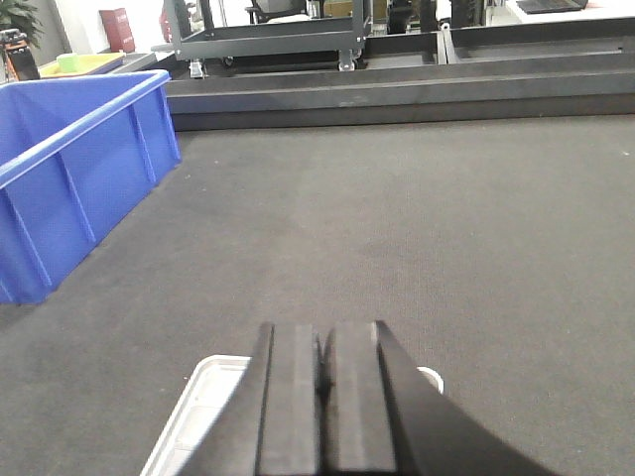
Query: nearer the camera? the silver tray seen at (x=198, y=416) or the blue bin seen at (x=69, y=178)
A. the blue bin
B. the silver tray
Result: B. the silver tray
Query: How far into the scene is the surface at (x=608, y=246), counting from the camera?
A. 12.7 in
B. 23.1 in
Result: B. 23.1 in
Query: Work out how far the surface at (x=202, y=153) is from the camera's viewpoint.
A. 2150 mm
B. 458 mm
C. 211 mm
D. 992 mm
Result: D. 992 mm
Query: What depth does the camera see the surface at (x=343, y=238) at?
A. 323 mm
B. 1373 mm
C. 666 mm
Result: C. 666 mm
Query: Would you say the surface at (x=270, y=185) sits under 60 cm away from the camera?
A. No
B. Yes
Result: A. No
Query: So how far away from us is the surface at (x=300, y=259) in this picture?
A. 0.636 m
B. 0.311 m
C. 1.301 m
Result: A. 0.636 m
